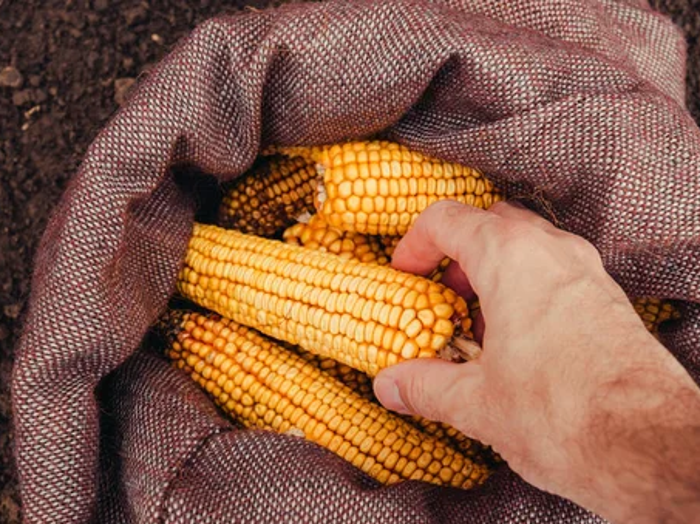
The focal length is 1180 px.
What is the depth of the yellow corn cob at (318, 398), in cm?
58.0
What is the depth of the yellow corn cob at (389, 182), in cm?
57.0
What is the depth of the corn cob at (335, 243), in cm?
61.0
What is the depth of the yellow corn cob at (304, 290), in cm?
55.2
